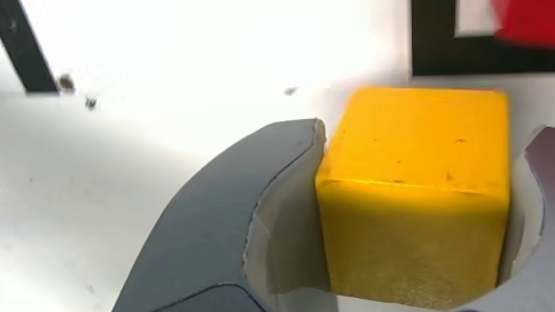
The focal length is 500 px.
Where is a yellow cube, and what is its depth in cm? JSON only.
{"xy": [413, 173], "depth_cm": 10.4}
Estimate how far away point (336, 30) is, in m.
0.201
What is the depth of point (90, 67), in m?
0.231
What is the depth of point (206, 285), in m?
0.076
